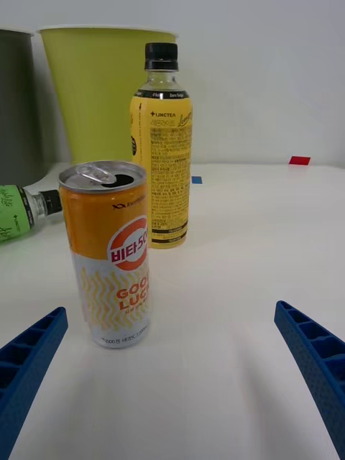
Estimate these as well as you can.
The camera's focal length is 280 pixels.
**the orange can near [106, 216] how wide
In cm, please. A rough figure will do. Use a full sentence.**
In reality, the orange can near [106, 216] is 5 centimeters wide.

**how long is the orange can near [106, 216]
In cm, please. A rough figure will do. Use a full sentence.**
The length of the orange can near [106, 216] is about 14 centimeters.

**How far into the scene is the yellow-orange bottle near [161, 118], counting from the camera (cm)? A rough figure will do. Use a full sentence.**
The distance from the camera to the yellow-orange bottle near [161, 118] is 26 centimeters.

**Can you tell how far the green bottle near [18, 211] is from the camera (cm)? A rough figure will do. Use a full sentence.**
Along the camera's viewing axis, the green bottle near [18, 211] is 32 centimeters out.

